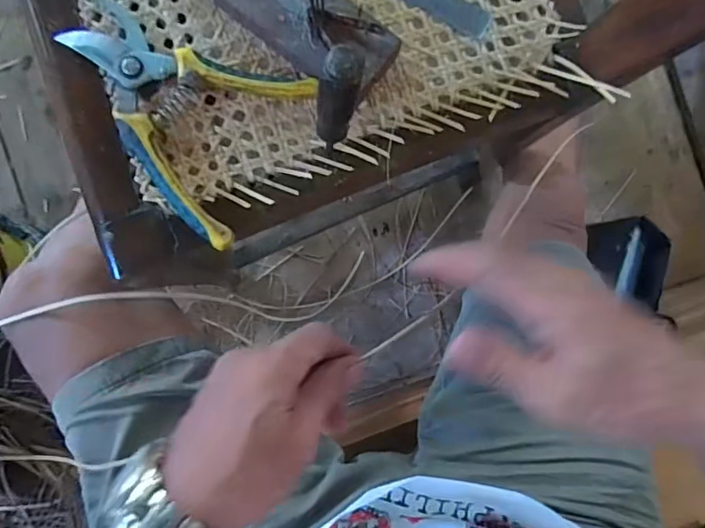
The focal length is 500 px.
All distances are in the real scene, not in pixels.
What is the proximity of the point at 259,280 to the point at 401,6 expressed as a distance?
1.664 feet

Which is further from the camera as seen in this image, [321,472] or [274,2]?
[321,472]

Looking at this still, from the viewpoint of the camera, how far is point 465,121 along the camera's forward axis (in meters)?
0.377

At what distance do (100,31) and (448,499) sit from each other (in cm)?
41.6

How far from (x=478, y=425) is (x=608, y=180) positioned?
1.862 ft

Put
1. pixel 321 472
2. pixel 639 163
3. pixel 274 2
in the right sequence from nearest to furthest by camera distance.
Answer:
1. pixel 274 2
2. pixel 321 472
3. pixel 639 163

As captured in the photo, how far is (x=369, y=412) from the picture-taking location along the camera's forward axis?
672 millimetres

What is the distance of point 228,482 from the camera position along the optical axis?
23.8 centimetres

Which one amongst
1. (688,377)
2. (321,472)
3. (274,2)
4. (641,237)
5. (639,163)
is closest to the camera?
(688,377)

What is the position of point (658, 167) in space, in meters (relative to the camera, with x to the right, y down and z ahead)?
(0.521, -0.164, 0.817)

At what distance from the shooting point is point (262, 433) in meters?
0.247

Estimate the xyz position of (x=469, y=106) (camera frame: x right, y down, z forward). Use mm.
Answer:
(90, -121, 378)

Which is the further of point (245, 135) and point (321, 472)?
point (321, 472)

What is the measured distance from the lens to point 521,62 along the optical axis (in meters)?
0.380

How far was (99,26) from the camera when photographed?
369mm

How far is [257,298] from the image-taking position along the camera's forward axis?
31.50 inches

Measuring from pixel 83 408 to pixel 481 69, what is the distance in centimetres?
41.4

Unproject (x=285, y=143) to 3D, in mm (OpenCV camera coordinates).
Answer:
(-49, -89, 373)

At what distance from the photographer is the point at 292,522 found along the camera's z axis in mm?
390

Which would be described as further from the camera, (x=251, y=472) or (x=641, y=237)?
(x=641, y=237)

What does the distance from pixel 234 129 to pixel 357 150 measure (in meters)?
0.092

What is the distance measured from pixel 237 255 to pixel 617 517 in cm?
50.0

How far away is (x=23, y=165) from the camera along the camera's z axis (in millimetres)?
818
